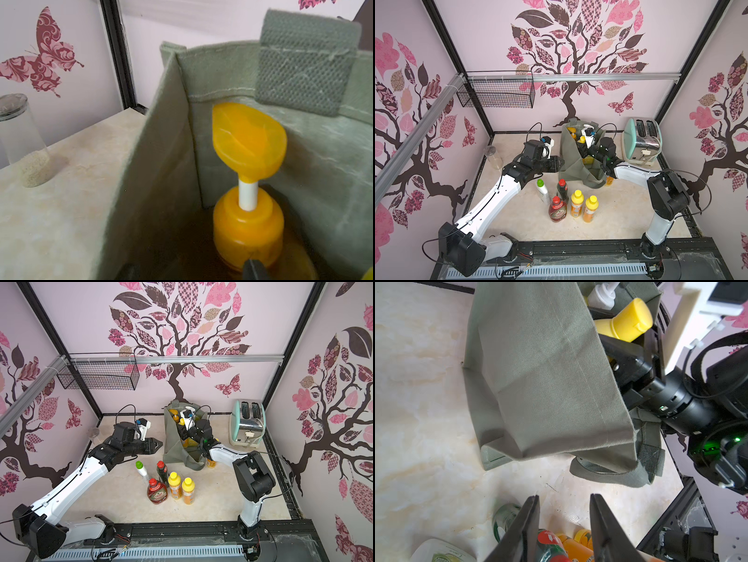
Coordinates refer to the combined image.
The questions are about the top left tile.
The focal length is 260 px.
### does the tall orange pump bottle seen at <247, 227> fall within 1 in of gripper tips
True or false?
False

